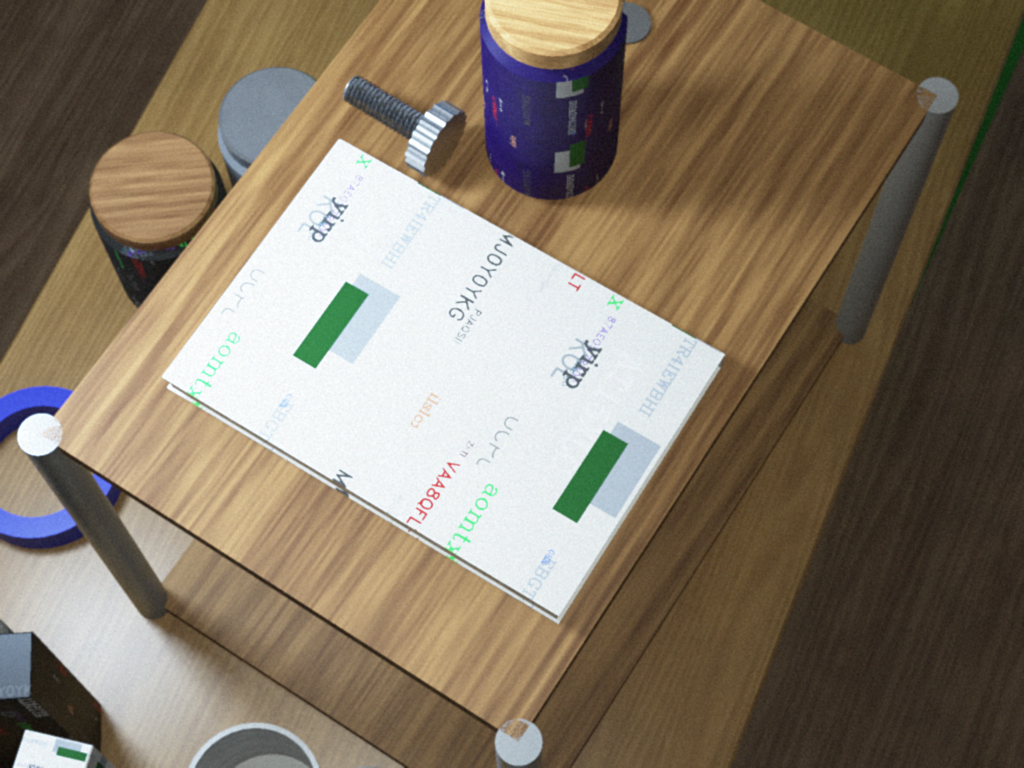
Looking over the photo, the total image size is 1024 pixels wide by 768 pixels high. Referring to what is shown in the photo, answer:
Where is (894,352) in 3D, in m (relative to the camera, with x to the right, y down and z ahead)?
(0.382, -0.031, 1.949)

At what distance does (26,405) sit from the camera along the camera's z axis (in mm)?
1264

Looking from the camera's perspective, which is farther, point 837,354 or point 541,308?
point 837,354

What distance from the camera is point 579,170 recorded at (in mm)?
968

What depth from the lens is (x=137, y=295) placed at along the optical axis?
128.0 cm

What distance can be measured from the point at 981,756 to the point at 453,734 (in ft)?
2.544

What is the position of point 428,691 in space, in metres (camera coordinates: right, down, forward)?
(-0.052, 0.190, 1.204)

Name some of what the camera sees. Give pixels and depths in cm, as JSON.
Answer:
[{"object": "bolt", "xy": [415, 126], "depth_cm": 98.8}]

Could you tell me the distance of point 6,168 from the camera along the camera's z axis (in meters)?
2.037

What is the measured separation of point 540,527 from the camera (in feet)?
3.010

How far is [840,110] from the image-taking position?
1.016 m

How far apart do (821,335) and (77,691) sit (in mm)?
527

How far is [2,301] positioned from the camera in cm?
198.0

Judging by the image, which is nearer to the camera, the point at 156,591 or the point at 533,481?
the point at 533,481

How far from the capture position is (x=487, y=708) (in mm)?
901

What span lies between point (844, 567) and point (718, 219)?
93.6cm

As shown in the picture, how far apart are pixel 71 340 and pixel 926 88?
0.600 m
